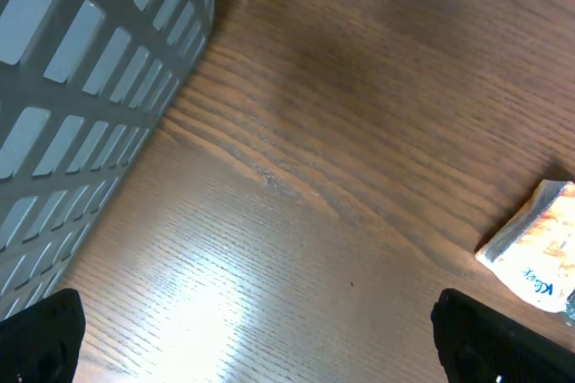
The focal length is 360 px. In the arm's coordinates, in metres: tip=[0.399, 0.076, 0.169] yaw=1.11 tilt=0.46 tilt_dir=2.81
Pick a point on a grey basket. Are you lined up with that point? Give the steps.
Grey basket: pixel (45, 65)
Going straight down, the gripper lands at: (267, 227)
Error right in the image ≈ -0.068 m
Error up in the image ≈ 0.070 m
Image right, in the arm's axes = (cos(yaw), sin(yaw)) = (cos(1.11), sin(1.11)) = (0.445, 0.896)
Image up, in the arm's axes = (-sin(yaw), cos(yaw)) = (-0.896, 0.445)
Move = error right × image right + error up × image up = -0.068 × (0.445, 0.896) + 0.070 × (-0.896, 0.445) = (-0.093, -0.030) m
New position = tip + move = (0.399, 0.076) + (-0.093, -0.030) = (0.306, 0.046) m
Distance to move = √((-0.093)² + (-0.030)²) = 0.098 m
Lined up (within 0.02 m)? 0.098 ≥ 0.02, so no
